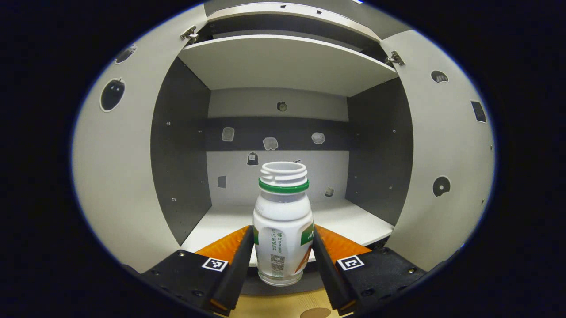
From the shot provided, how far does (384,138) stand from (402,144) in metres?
0.069

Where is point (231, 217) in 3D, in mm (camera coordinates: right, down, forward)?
(-145, 183, 355)

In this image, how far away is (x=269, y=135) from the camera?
42.8 cm

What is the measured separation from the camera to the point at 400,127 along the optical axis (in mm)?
235

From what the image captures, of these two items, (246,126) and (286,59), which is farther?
(246,126)

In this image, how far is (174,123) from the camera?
0.681 feet

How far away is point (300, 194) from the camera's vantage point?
0.096 meters

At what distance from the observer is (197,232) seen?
0.825 feet

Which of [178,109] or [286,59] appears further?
[286,59]

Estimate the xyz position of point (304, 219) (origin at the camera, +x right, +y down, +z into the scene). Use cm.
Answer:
(1.6, 4.8, 9.5)

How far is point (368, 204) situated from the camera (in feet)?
1.194

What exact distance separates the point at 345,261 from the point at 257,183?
397 mm

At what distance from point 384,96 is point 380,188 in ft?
0.950

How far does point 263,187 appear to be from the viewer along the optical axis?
0.309 feet

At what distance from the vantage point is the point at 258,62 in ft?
0.805

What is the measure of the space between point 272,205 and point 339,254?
66 mm

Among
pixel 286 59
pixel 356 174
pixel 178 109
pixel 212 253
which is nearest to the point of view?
pixel 212 253

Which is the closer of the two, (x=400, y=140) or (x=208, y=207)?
(x=400, y=140)

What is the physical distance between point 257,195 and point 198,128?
29.5cm

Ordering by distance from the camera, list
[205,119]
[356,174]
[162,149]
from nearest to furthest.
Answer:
1. [162,149]
2. [205,119]
3. [356,174]

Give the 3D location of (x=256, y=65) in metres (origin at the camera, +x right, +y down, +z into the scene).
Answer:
(-0.062, -0.260, 0.261)

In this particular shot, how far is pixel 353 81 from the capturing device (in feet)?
1.007

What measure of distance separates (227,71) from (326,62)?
0.796ft
